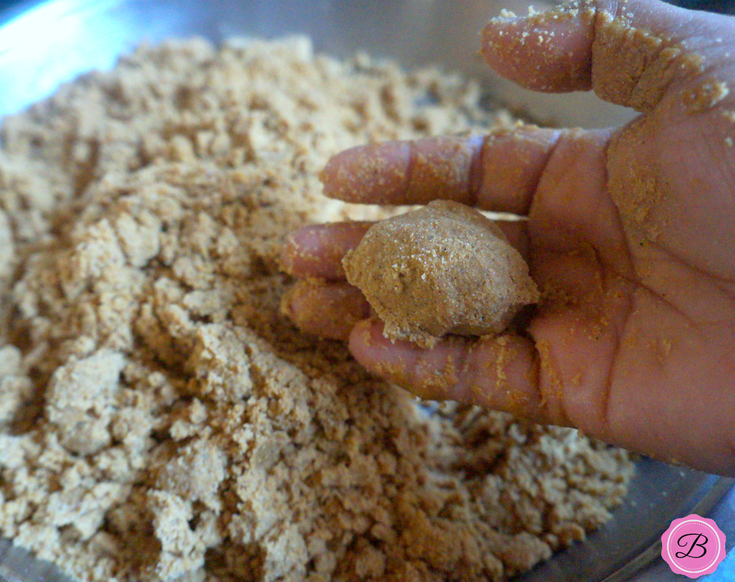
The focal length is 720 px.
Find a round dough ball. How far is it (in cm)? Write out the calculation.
Location: (440, 274)
Endpoints: (342, 262), (535, 286)
Apparent size = √((535 - 342)² + (286 - 262)²) = 194 px
Physical size ≈ 5.6 cm
Distance = focal length × physical size / apparent size = 720 × 5.6 / 194 = 20.8 cm
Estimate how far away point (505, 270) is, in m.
0.21
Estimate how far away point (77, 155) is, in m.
0.30
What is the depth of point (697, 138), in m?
0.19
